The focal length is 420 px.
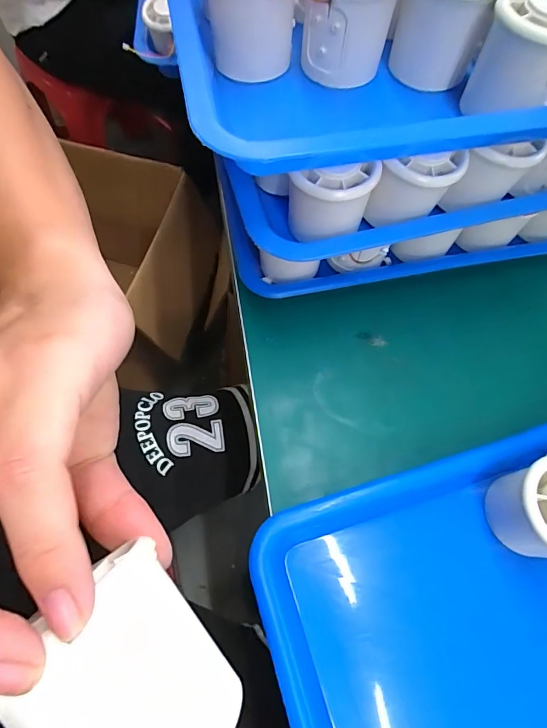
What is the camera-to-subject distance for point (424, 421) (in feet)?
1.06

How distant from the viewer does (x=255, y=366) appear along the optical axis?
1.068 feet

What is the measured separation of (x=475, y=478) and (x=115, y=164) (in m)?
0.84

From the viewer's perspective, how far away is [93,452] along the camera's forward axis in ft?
0.55

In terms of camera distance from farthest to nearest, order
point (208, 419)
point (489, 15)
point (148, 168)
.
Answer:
point (148, 168) → point (208, 419) → point (489, 15)

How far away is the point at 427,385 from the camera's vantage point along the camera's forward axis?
33.6cm

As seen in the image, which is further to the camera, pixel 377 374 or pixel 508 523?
pixel 377 374

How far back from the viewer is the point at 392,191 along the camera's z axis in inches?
10.84

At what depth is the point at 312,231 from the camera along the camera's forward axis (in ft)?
0.91

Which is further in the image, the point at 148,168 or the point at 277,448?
the point at 148,168

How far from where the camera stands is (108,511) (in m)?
0.16

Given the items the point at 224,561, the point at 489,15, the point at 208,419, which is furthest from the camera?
the point at 224,561

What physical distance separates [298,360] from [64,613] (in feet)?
0.81

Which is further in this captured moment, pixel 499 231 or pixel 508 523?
pixel 499 231

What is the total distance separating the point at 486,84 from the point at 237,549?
924mm

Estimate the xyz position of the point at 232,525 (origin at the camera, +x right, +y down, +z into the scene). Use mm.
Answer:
(-94, 360, 950)

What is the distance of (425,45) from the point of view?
252 mm

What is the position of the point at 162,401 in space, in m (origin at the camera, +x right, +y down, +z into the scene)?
(-0.137, 0.046, 0.512)

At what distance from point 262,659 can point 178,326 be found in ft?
1.81

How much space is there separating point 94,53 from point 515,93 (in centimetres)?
98.7

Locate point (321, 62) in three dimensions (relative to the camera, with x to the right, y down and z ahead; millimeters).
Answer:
(31, -192, 260)

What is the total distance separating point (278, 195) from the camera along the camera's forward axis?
0.31 m

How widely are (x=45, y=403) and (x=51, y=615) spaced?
0.169 ft
